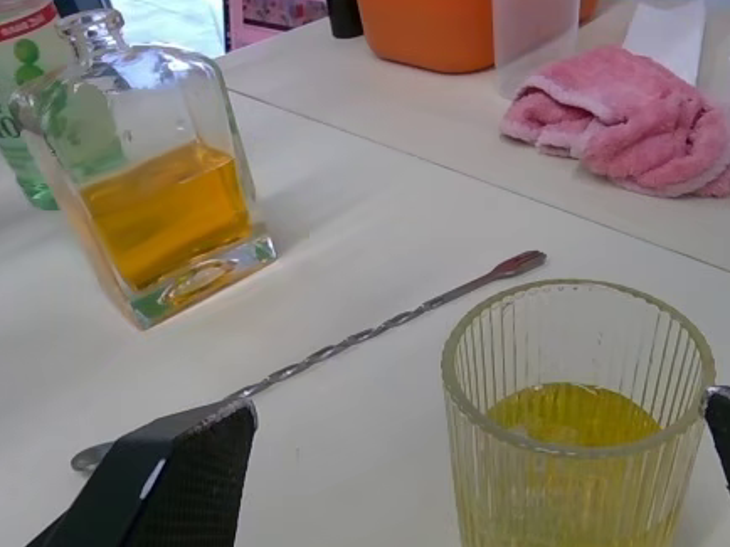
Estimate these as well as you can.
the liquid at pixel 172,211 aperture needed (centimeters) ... 7
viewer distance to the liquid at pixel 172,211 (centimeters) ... 33
